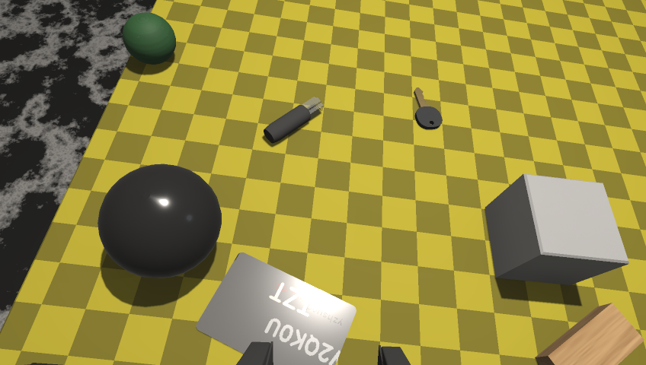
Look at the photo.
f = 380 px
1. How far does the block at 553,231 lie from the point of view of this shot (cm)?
22.7 centimetres
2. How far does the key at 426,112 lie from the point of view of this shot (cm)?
32.8 centimetres
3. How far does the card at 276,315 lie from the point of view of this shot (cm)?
23.9 centimetres
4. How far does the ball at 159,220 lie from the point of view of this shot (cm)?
19.5 centimetres
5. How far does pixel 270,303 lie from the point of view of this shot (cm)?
24.2 centimetres
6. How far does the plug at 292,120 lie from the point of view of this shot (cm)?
29.7 centimetres
